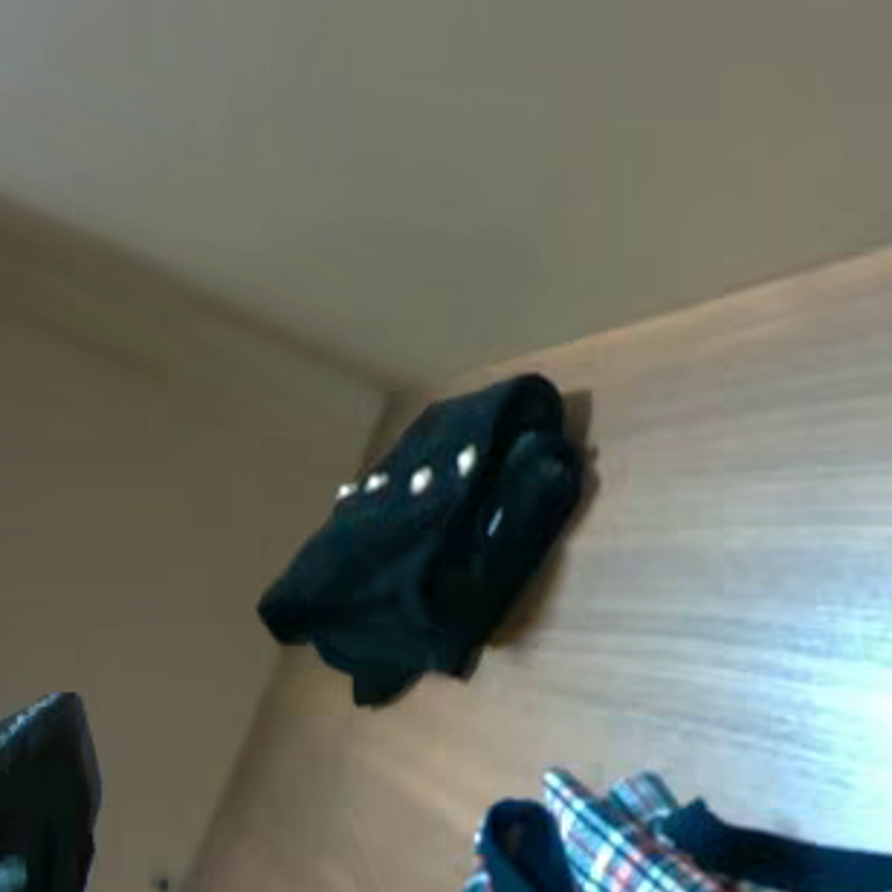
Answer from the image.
Which one is deeper in the image, the black garment at [395, 592] or the plaid garment at [638, 881]? The black garment.
How long would a straight line from the plaid garment at [638, 881] to the black garment at [395, 592] be? Use mm. No need to be exact. Don't use digits. Four hundred millimetres.
Quick question, how long is the black garment at [395, 592]? Use mm. No need to be exact. Don't use digits. Two hundred ninety-three millimetres.
